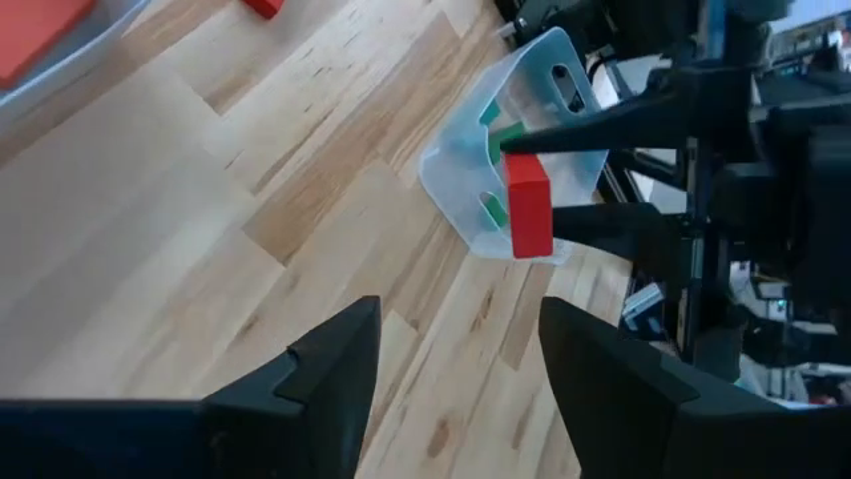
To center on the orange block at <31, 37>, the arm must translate left.
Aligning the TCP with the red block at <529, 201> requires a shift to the right.
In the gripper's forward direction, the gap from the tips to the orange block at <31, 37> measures 4in.
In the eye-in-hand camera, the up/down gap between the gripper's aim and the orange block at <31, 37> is 3in up.
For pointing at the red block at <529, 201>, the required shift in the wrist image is up.
